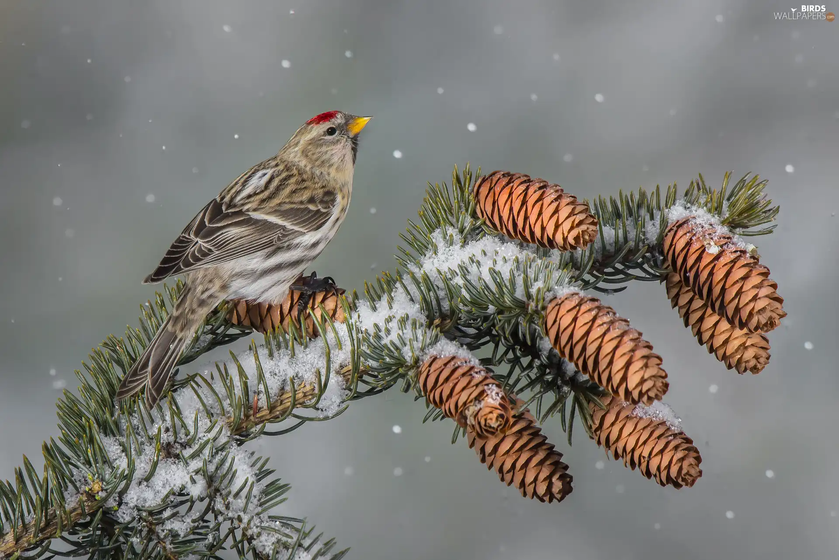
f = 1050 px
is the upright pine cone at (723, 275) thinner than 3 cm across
yes

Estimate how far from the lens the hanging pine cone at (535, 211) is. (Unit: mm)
Maybe 332 mm.

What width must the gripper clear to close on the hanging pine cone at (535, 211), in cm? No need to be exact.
Approximately 2 cm.

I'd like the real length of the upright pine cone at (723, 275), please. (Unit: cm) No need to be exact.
About 4 cm, I think.

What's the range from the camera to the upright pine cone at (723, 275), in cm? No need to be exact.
Around 32 cm.

